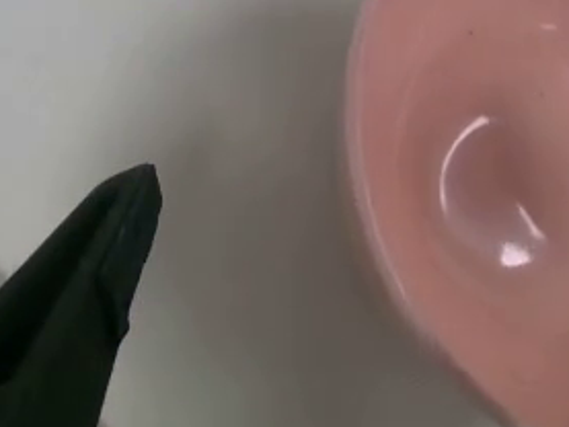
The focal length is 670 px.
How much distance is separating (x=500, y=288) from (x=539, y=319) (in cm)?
1.5

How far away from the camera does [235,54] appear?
0.680 ft

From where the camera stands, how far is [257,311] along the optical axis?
20.1 cm

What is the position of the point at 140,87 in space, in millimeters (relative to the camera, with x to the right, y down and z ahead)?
(-41, -36, 201)

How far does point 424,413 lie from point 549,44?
0.123m

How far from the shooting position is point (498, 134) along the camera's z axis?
211 mm

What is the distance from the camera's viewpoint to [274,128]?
20.7cm

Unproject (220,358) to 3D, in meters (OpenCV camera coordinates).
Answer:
(-0.018, 0.041, 0.197)

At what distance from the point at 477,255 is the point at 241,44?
9.8 cm

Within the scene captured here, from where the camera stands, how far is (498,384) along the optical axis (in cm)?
16.1

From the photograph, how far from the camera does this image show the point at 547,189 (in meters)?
0.215

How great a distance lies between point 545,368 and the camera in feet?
0.589

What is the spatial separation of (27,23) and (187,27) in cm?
4.3

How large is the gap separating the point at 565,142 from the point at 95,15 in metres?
0.150

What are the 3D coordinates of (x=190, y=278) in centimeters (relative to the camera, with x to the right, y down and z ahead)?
(-2.7, 1.8, 19.8)

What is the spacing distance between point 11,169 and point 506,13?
0.482 ft

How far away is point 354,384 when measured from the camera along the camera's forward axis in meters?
0.203

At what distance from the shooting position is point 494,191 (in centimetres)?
21.3
